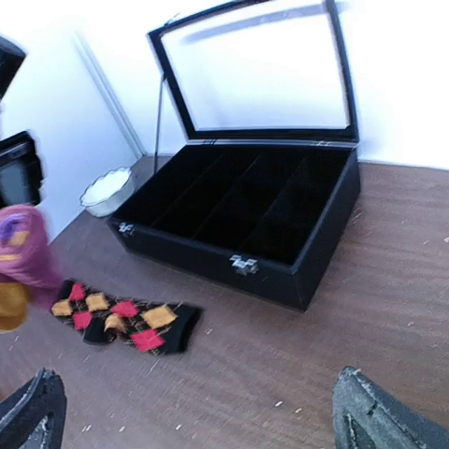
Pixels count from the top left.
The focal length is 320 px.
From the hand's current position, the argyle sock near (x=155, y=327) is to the left.
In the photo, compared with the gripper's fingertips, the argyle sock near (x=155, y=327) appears higher.
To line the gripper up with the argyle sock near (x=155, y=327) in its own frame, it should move 5.2 cm to the left and 20.5 cm down.
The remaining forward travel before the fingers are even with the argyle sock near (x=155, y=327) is 25.3 cm.
